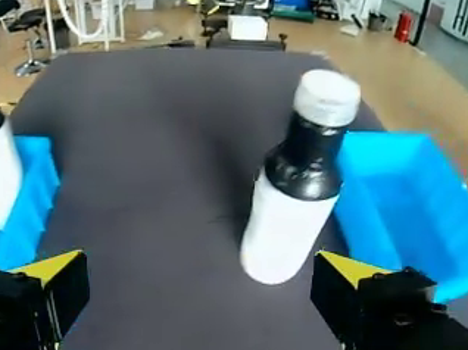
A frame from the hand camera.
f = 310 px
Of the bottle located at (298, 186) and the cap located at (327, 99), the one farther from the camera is the bottle.
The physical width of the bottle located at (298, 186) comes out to 5.7 cm.
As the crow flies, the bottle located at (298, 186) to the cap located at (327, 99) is 6.4 cm.
